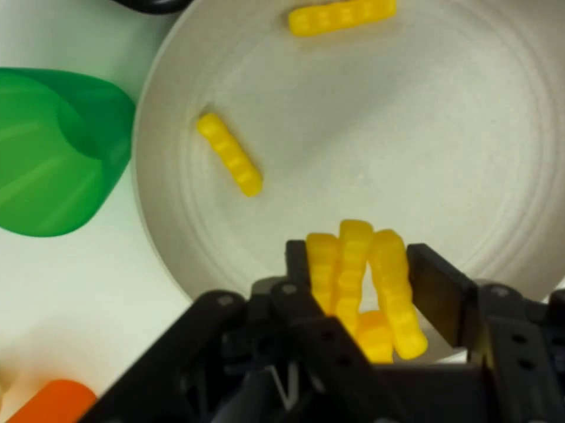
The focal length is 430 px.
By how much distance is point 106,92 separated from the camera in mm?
221

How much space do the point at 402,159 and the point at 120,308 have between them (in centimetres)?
22.7

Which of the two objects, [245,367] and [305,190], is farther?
[305,190]

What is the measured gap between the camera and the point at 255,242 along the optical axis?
0.925ft

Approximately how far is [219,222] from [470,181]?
0.506 feet

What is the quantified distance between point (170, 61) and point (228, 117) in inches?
1.88

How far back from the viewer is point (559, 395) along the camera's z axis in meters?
0.078

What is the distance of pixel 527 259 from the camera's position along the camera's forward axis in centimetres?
26.0

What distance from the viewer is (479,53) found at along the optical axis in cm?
23.1

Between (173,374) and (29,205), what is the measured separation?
0.558 ft

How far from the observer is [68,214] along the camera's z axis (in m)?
0.216

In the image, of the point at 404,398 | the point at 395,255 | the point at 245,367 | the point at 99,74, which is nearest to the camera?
the point at 404,398

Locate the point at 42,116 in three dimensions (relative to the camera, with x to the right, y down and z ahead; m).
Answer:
(-0.139, -0.055, 0.248)

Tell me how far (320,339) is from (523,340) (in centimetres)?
4.5

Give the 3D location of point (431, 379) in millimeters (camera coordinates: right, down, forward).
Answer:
(32, 36, 93)

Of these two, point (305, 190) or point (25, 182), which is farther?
point (305, 190)

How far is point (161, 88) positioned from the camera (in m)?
0.219

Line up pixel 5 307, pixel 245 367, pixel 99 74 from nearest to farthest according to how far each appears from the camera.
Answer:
1. pixel 245 367
2. pixel 99 74
3. pixel 5 307

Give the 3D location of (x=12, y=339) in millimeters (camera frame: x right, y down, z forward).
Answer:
(-214, 101, 338)

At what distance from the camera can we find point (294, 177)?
265 millimetres

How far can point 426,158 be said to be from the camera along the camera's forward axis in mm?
256

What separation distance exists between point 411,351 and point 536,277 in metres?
0.143

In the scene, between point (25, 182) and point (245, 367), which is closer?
point (245, 367)
